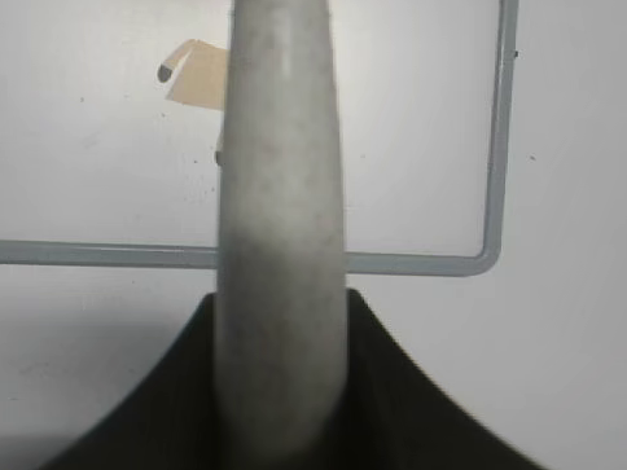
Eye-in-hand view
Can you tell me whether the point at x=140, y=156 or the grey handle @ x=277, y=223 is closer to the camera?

grey handle @ x=277, y=223

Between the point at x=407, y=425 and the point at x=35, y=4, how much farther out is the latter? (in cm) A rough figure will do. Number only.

15

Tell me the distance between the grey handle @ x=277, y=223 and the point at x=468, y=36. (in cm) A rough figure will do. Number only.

20

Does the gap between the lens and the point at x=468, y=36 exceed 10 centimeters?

Yes.

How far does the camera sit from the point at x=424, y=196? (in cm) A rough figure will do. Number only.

26

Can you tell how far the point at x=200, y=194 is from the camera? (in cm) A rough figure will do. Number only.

24

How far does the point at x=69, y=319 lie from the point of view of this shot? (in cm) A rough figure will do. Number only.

25

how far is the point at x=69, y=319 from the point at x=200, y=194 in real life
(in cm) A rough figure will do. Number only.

7

